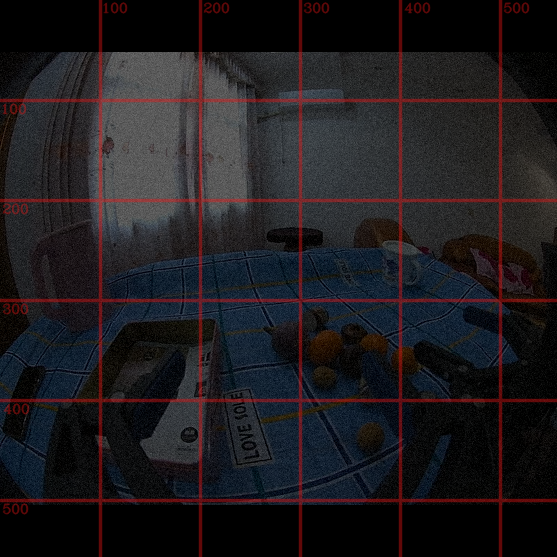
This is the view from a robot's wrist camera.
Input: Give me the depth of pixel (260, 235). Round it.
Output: 2.59 m
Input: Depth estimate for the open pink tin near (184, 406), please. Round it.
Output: 0.19 m
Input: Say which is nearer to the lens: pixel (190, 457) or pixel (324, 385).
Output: Pixel (190, 457)
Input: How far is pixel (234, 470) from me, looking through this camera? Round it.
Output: 0.13 m
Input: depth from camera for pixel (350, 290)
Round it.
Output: 0.46 m
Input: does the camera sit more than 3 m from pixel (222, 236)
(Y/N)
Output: N
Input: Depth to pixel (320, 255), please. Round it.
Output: 0.53 m
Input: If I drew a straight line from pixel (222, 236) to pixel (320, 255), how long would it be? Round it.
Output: 1.55 m
